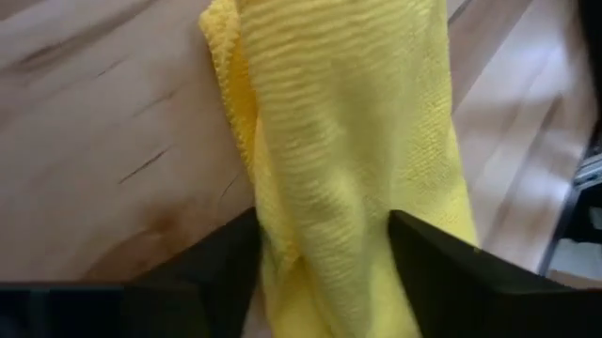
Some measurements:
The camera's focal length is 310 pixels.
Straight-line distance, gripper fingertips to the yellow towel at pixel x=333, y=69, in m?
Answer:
0.055 meters
